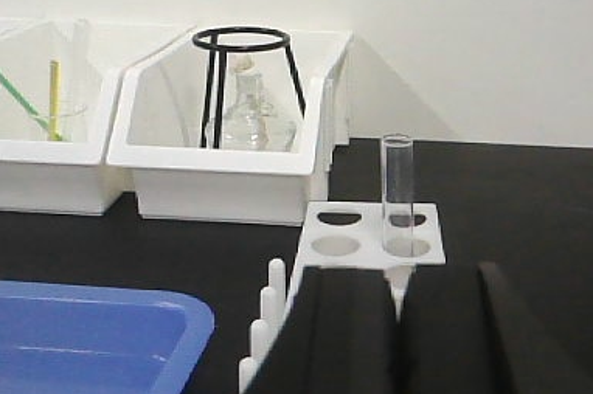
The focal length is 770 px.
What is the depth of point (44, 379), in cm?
41.3
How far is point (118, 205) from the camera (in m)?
0.625
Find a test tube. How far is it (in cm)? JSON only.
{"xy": [398, 145], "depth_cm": 35.6}
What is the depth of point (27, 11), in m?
0.781
